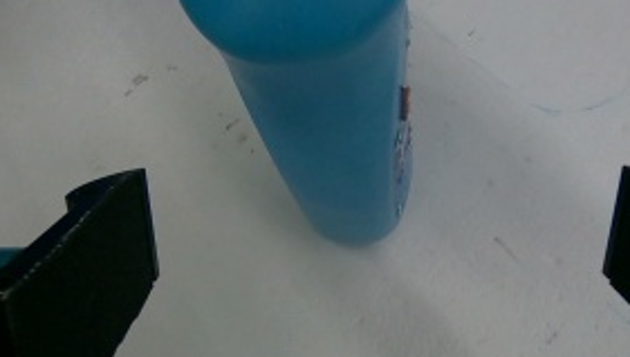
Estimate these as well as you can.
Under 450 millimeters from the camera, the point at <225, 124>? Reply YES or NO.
YES
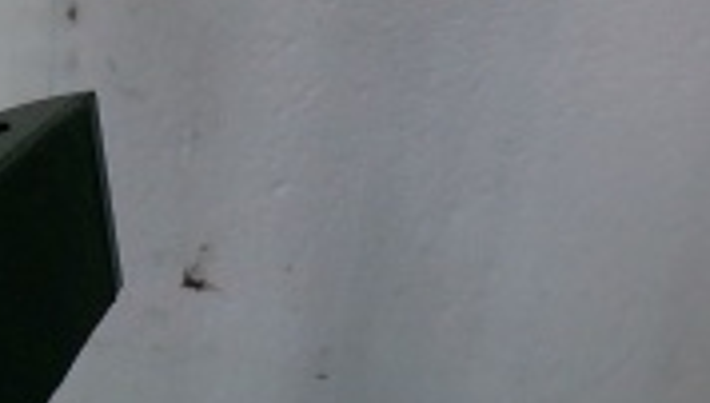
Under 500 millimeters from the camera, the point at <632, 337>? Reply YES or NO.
YES
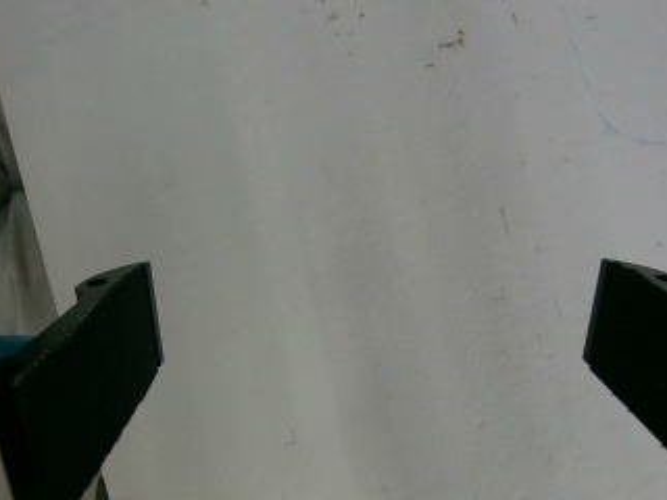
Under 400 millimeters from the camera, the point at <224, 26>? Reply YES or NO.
YES
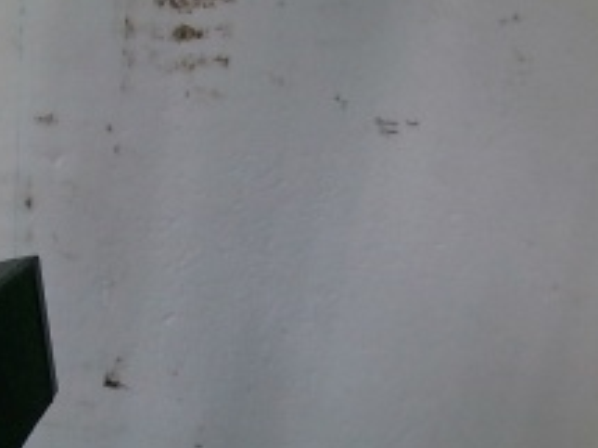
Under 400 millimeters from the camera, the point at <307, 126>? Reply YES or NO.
YES
